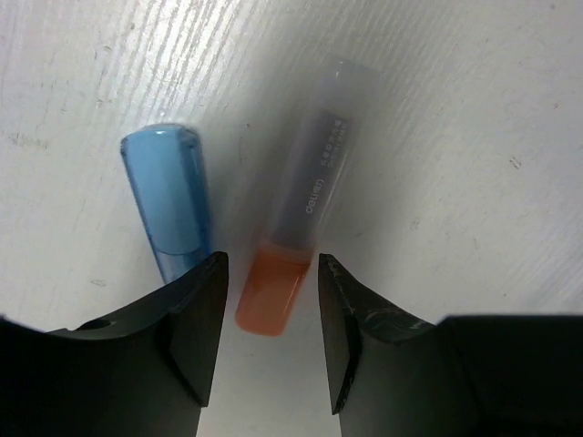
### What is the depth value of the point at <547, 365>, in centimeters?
The photo places the point at <547, 365> at a depth of 3.1 cm.

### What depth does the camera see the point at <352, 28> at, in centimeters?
The depth of the point at <352, 28> is 12.7 cm.

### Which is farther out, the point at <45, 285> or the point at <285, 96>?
Comparing the point at <45, 285> with the point at <285, 96>, the object at greater depth is the point at <45, 285>.

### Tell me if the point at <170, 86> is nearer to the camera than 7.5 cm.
no

